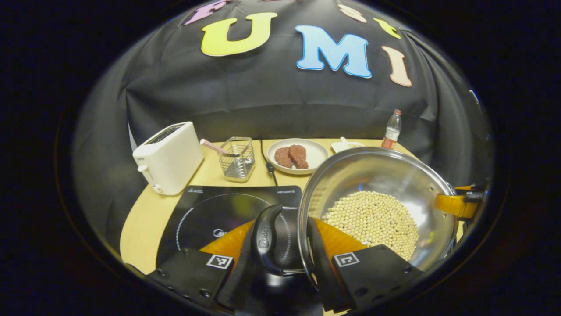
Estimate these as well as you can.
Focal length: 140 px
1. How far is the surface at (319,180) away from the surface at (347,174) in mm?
74 mm
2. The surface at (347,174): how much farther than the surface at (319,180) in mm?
41 mm
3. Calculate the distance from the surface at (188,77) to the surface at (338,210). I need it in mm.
718 mm
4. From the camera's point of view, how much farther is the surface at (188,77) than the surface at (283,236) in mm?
214 mm
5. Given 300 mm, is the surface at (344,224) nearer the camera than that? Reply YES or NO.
YES
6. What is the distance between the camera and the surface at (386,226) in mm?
152 mm
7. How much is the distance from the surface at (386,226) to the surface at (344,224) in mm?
77 mm
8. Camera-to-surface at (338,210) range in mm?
194 mm
